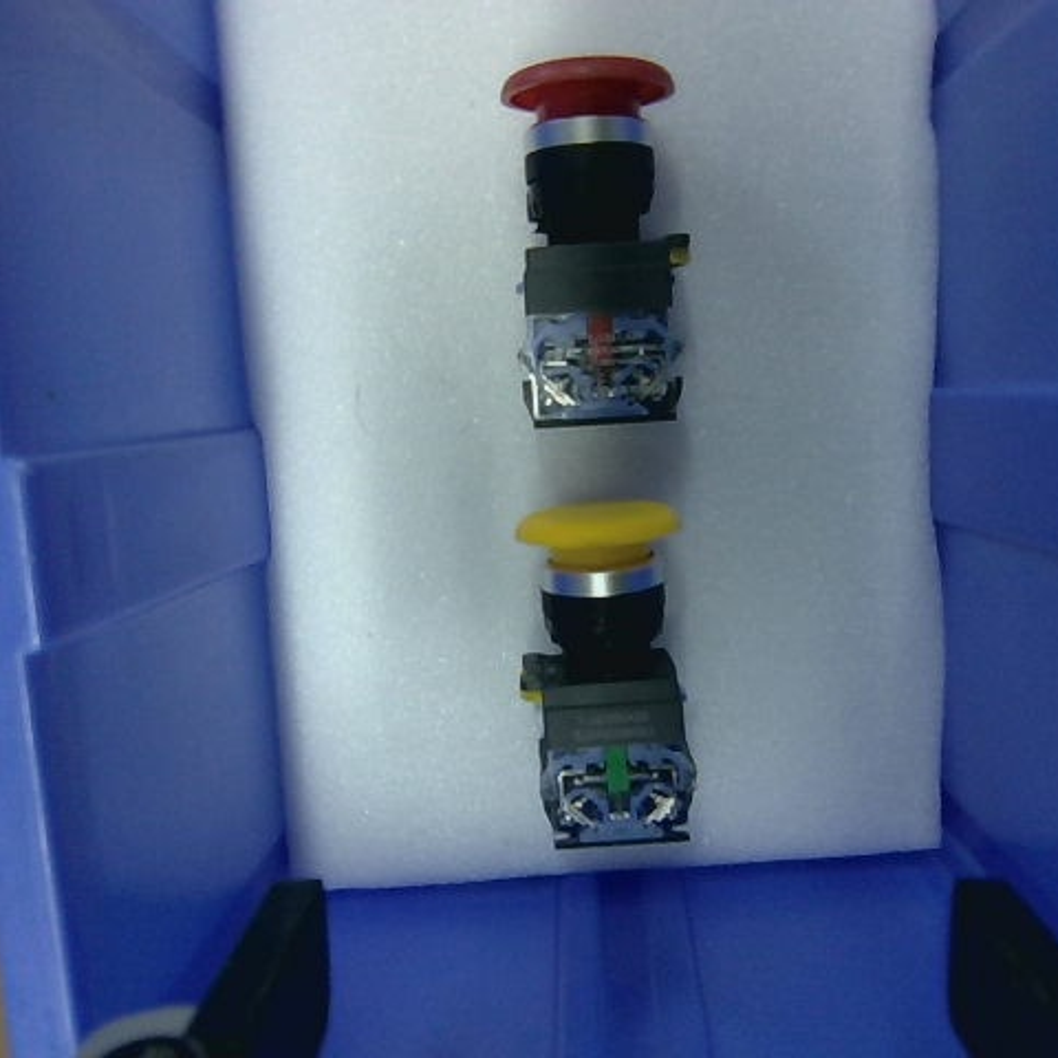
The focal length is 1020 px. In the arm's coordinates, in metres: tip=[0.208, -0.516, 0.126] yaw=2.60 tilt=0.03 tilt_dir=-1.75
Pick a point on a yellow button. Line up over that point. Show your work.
Yellow button: at (600, 664)
Going straight down, the gripper lands at: (628, 757)
Gap right in the picture ≈ -0.006 m
Gap up in the picture ≈ 0.021 m
Picture right, in the arm's axes = (cos(yaw), sin(yaw)) = (cos(2.60), sin(2.60)) = (-0.857, 0.516)
Picture up, in the arm's axes = (-sin(yaw), cos(yaw)) = (-0.516, -0.857)
Move = gap right * picture right + gap up * picture up = -0.006 * (-0.857, 0.516) + 0.021 * (-0.516, -0.857) = (-0.006, -0.021) m
Goal = tip + move = (0.208, -0.516) + (-0.006, -0.021) = (0.202, -0.537) m
Length of the move = sqrt((-0.006)^2 + (-0.021)^2) = 0.022 m
Lined up before the move (within 0.02 m)? 0.022 >= 0.02, so no
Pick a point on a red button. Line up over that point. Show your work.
Red button: at (594, 267)
Going straight down, the gripper lands at: (628, 757)
Gap right in the picture ≈ -0.006 m
Gap up in the picture ≈ 0.109 m
Picture right, in the arm's axes = (cos(yaw), sin(yaw)) = (cos(2.60), sin(2.60)) = (-0.857, 0.516)
Picture up, in the arm's axes = (-sin(yaw), cos(yaw)) = (-0.516, -0.857)
Move = gap right * picture right + gap up * picture up = -0.006 * (-0.857, 0.516) + 0.109 * (-0.516, -0.857) = (-0.051, -0.097) m
Goal = tip + move = (0.208, -0.516) + (-0.051, -0.097) = (0.157, -0.613) m
Length of the move = sqrt((-0.051)^2 + (-0.097)^2) = 0.110 m
Lined up before the move (within 0.02 m)? 0.110 >= 0.02, so no
